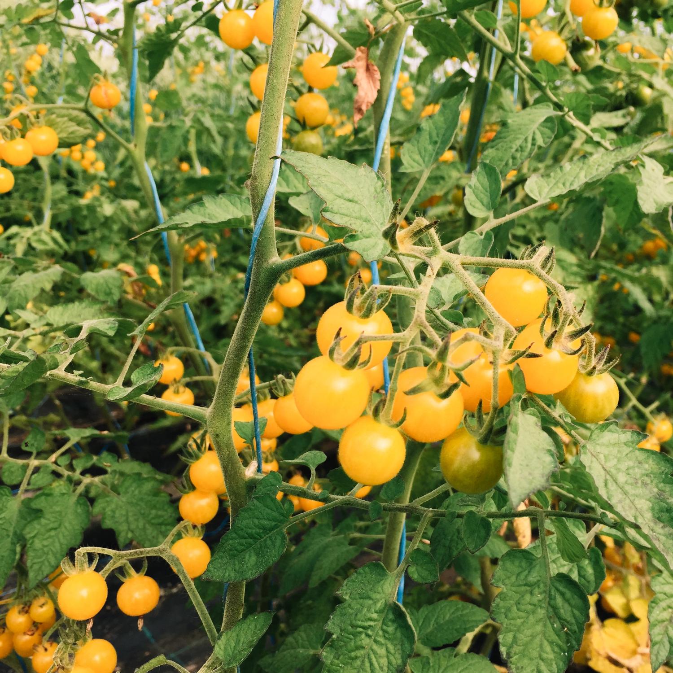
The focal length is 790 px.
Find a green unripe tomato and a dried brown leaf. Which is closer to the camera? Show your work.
Green unripe tomato: pixel (470, 463), depth: about 29.9 cm
Dried brown leaf: pixel (363, 83), depth: about 43.0 cm
Compare the depths: 29.9 < 43.0
Closer: green unripe tomato
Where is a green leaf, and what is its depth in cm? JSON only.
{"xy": [581, 170], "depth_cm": 36.5}
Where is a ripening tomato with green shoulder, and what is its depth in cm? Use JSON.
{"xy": [425, 408], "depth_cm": 29.5}
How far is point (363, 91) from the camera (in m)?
0.428
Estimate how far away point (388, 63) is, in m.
0.478
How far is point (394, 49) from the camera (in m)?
0.476
